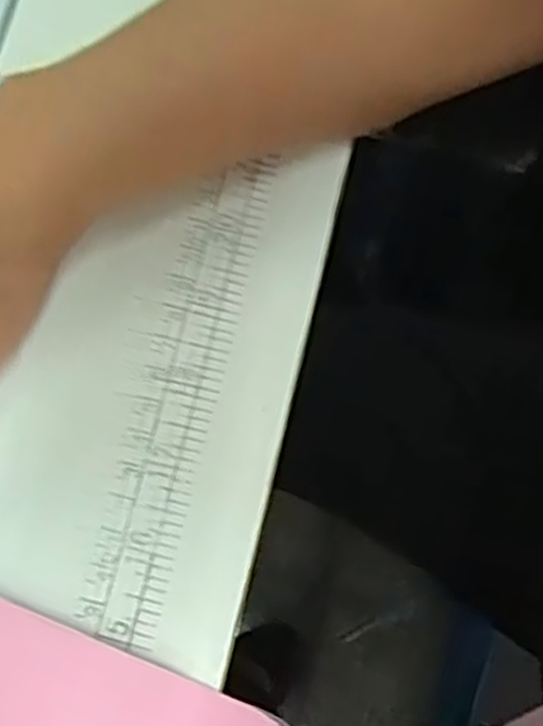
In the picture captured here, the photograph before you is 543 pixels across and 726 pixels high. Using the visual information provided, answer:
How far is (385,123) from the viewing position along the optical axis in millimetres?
280

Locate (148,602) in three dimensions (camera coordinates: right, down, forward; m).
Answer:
(-0.035, 0.068, 0.230)

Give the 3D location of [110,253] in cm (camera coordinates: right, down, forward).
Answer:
(-5.1, -3.3, 26.4)

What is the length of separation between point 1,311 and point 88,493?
0.06 meters

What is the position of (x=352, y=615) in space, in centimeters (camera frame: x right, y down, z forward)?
(8.9, 28.2, 93.5)

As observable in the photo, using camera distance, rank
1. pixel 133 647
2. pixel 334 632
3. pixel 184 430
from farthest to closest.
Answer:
1. pixel 334 632
2. pixel 184 430
3. pixel 133 647

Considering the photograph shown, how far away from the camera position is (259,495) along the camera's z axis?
0.802 feet

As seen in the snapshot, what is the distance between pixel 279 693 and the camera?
2.627ft

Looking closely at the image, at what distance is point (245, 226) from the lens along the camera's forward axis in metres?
0.28

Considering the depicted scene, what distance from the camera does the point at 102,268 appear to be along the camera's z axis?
0.863 ft

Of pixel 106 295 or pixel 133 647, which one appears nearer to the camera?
pixel 133 647

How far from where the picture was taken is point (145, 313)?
261 millimetres

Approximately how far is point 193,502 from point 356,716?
759 millimetres

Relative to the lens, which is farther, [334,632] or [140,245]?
[334,632]

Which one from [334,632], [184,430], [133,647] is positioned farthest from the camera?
[334,632]

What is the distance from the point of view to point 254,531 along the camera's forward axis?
0.789 ft

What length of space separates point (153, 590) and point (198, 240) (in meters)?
0.11

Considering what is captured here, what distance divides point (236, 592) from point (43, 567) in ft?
0.18

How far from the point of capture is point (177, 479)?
24.3cm

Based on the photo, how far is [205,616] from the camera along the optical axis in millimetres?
231

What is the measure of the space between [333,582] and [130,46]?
0.78 meters
